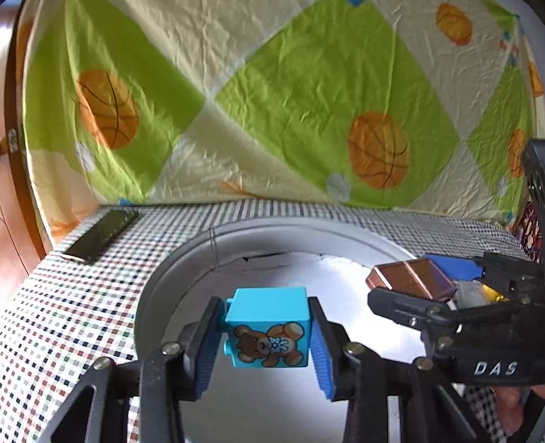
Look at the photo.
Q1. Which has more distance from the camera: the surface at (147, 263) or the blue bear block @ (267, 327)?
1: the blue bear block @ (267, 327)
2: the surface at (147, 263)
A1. 2

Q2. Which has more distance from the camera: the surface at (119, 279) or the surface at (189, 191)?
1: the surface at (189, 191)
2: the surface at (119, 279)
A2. 1

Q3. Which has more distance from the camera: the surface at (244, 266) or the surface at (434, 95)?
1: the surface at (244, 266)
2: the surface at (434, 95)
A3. 2

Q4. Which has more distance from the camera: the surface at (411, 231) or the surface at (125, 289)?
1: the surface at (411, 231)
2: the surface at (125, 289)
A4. 1

